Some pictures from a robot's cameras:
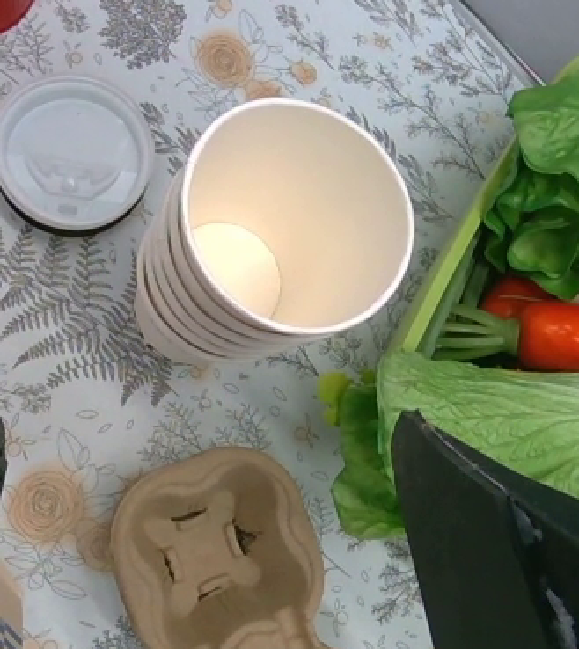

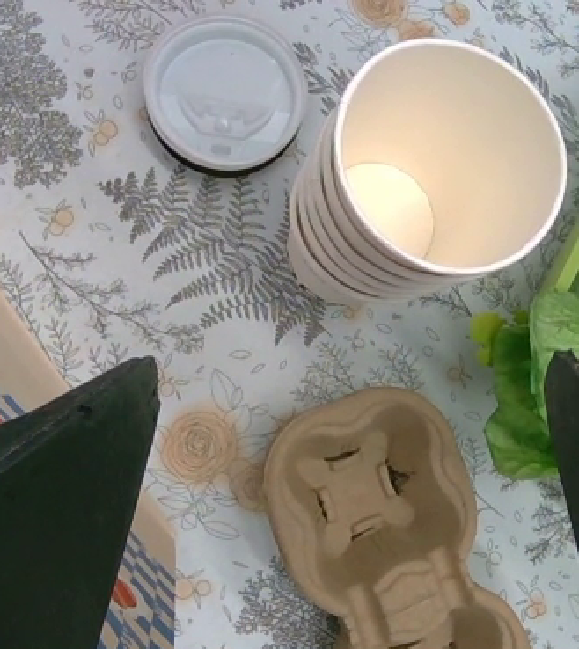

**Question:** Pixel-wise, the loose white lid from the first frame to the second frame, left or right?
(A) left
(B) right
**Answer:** (B)

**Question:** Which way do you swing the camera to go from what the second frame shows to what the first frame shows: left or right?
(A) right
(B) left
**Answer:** (A)

